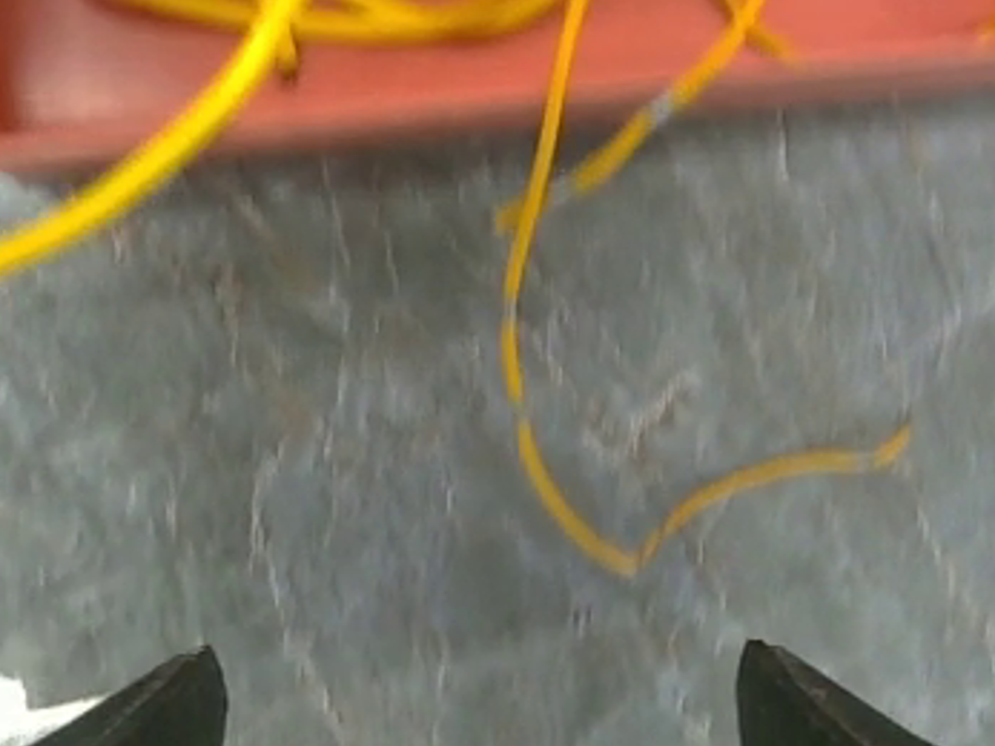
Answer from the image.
tool tip to the orange tray near (10, 67) along axis:
63 millimeters
lateral correction for the orange tray near (10, 67):
Left
